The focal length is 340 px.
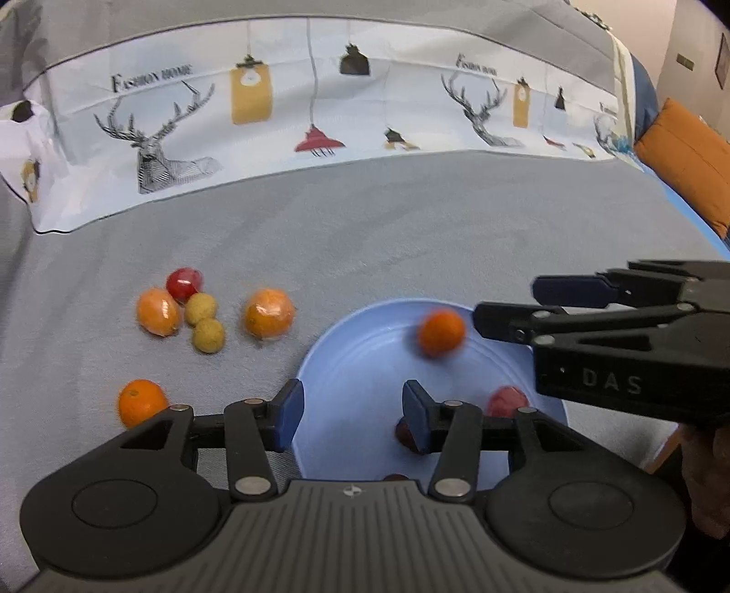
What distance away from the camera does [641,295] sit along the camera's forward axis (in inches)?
5.12

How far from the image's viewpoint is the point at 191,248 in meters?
0.317

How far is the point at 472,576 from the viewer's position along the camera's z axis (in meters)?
0.037

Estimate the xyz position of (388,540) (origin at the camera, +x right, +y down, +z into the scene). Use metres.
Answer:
(0.005, 0.039, 0.047)

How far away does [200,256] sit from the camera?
0.312m

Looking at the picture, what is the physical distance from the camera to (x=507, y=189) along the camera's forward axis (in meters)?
0.476

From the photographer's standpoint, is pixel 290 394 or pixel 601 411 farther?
pixel 601 411

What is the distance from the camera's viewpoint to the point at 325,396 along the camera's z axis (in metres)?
0.229

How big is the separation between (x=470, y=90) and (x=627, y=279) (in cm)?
62.4

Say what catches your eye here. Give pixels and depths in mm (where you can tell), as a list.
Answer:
- printed white cloth band (320, 114)
- light blue plate (361, 365): 251 mm
- red fruit (184, 283): 264 mm
- lone tangerine (142, 403): 185 mm
- orange cushion (685, 160)
- dark red date (404, 436)

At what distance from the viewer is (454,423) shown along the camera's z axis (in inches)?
3.48

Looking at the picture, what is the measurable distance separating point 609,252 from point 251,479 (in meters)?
0.558

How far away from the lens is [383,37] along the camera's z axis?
1.471ft

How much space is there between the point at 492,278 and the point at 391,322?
143mm

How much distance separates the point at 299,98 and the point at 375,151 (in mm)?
149

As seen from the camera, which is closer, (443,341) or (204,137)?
(443,341)

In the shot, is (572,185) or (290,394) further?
(572,185)

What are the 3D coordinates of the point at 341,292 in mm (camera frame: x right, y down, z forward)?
(-13, -12, 306)
